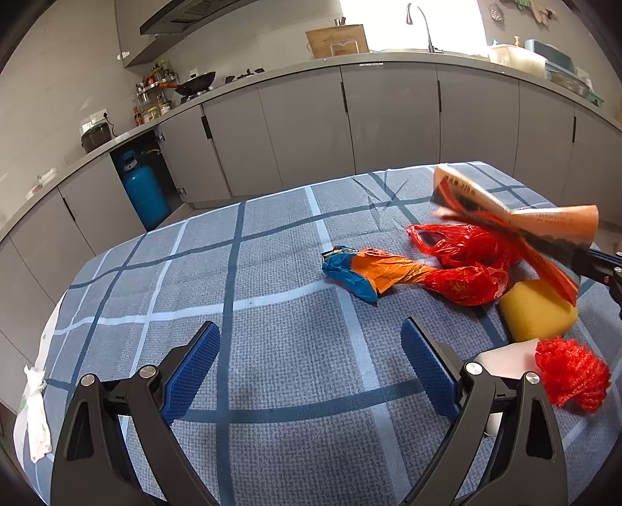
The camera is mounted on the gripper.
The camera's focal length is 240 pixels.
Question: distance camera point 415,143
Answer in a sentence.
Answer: The estimated depth of point 415,143 from the camera is 946mm.

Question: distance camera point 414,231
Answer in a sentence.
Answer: The estimated depth of point 414,231 from the camera is 223mm.

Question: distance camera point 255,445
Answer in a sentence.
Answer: The estimated depth of point 255,445 from the camera is 115mm.

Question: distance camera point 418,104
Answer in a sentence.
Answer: The estimated depth of point 418,104 from the camera is 815mm.

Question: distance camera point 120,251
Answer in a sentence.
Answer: The estimated depth of point 120,251 from the camera is 354mm.

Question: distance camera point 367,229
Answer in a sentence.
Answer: The estimated depth of point 367,229 from the camera is 252mm.

